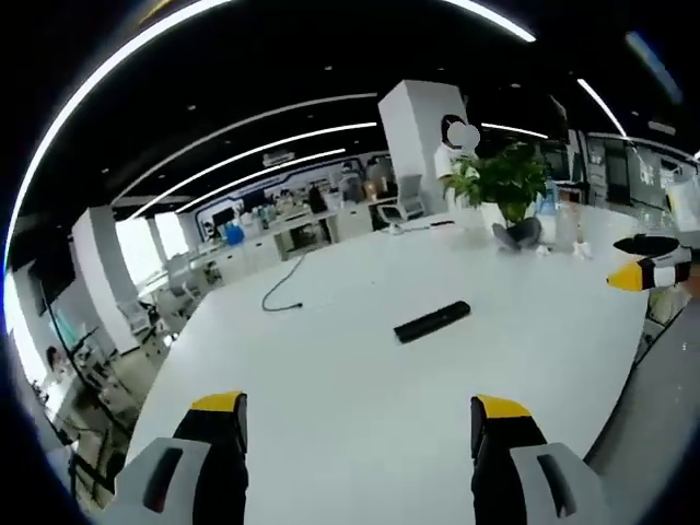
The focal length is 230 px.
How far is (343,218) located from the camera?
2.819m

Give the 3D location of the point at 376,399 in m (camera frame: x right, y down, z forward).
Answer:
(0.020, 0.162, 0.288)

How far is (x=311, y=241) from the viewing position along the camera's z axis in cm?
479.2

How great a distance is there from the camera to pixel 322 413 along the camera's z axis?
0.284 meters

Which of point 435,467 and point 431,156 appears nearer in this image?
point 435,467

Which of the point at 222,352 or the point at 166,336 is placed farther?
the point at 166,336

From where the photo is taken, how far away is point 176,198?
4.073 m

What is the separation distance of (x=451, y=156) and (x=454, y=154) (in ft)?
0.104

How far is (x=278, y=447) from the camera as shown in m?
0.236

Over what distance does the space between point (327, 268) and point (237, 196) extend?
5.133m

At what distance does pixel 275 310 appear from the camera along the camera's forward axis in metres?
0.631

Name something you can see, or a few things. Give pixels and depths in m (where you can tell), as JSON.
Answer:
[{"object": "dark cable", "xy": [264, 301]}, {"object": "white table", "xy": [328, 372], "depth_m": 0.361}]

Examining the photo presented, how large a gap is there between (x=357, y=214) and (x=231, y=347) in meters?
2.550

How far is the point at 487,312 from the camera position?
0.387 metres

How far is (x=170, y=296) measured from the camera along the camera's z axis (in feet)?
7.049

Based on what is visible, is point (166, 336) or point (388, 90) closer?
point (166, 336)

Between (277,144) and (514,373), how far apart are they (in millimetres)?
5522

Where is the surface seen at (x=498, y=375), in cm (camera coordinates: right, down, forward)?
(18.6, 12.9, 25.9)
